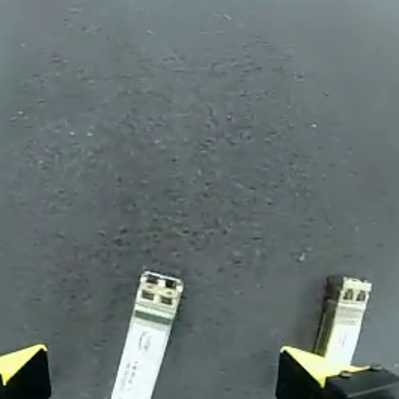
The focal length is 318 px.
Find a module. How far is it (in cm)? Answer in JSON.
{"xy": [143, 369], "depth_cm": 10.2}
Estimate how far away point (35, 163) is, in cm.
11.3
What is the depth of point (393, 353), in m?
0.11
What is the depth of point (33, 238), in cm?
11.2
